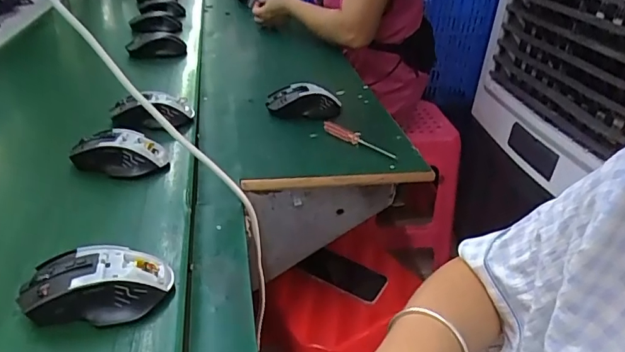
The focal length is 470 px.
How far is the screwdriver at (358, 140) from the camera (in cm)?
66.1
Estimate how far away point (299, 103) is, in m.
0.697
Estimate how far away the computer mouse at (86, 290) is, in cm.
38.9
